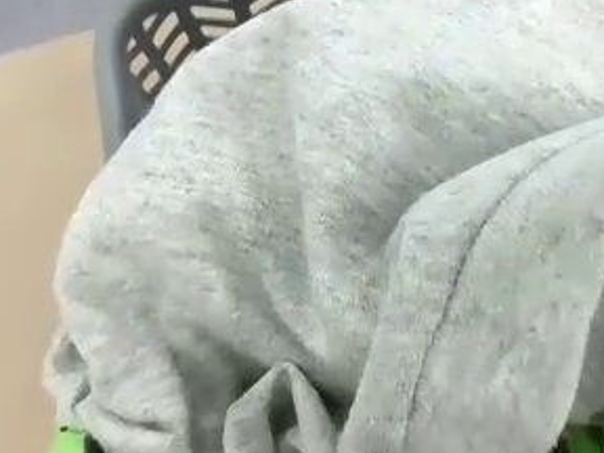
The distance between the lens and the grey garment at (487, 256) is 3.5 inches.
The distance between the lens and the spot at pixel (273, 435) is 4.8 inches.
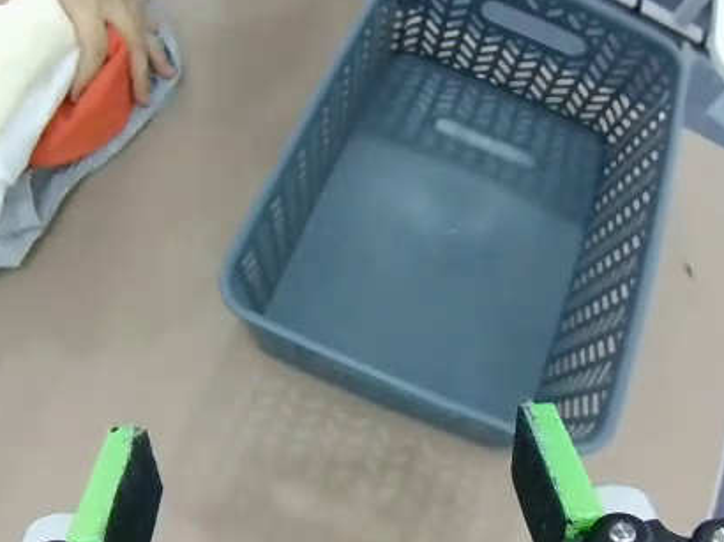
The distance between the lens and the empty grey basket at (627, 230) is 15.4 inches.
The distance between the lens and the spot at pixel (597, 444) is 12.1 inches.
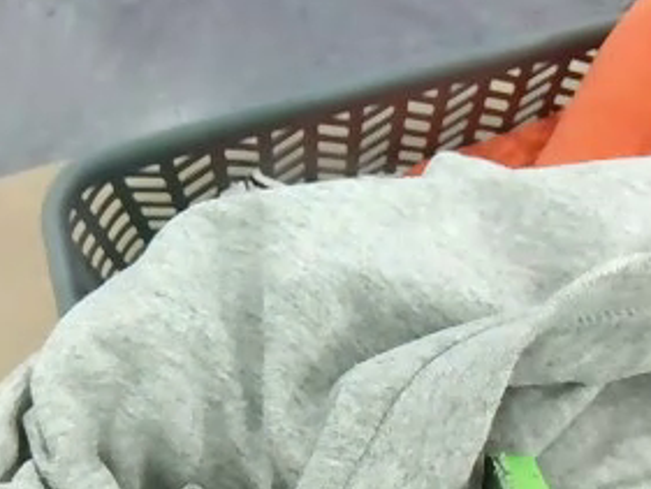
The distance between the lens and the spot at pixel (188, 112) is 56.0 inches.
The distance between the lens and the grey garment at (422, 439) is 5.2 inches.
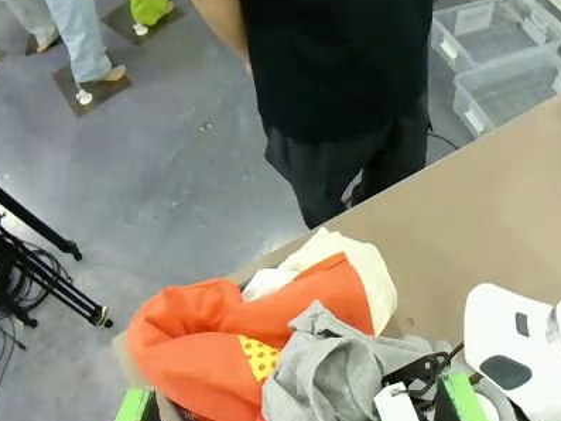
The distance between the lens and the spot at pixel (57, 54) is 92.2 inches.
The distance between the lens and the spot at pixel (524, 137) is 30.9 inches.
